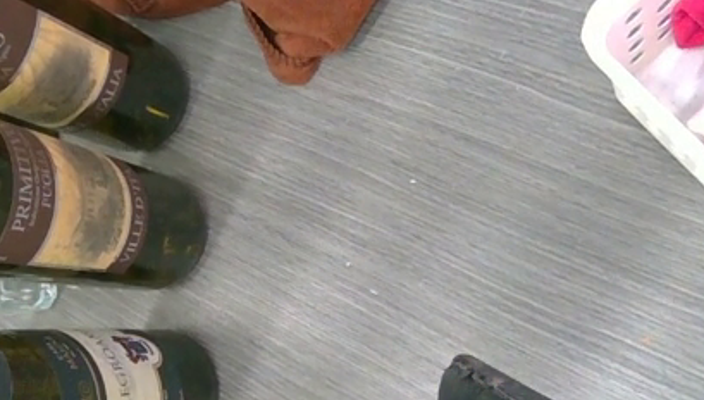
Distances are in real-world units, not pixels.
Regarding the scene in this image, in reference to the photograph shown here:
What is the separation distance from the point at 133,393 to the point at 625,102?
0.891ft

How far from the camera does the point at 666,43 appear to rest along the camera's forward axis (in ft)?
1.23

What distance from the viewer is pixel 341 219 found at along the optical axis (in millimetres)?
433

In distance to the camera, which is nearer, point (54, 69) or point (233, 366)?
point (54, 69)

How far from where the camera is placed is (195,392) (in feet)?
1.36

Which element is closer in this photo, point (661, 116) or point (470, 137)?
point (661, 116)

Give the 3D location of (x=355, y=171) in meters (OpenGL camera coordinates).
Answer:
(0.000, 0.016, -0.435)

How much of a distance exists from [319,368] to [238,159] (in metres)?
0.14

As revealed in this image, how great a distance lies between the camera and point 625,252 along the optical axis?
0.38m

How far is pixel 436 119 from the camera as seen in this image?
42.5 centimetres

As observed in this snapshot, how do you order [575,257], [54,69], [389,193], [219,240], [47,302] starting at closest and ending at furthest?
[54,69] → [575,257] → [389,193] → [219,240] → [47,302]

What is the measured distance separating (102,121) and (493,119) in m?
0.22

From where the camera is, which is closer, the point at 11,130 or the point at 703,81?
the point at 11,130

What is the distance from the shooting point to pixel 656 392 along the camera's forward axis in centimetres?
36.9

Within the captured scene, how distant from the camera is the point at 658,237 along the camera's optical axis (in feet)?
1.25

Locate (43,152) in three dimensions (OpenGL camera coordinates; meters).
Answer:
(-0.141, 0.022, -0.328)

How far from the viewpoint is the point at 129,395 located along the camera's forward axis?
0.35 meters

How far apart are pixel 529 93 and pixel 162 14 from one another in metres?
0.24

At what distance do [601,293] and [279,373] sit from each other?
0.585 feet

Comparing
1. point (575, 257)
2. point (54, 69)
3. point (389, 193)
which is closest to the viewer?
point (54, 69)

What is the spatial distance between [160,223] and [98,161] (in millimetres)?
56

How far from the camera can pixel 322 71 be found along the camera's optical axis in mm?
451

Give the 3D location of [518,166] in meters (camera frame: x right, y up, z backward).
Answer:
(0.084, 0.016, -0.406)
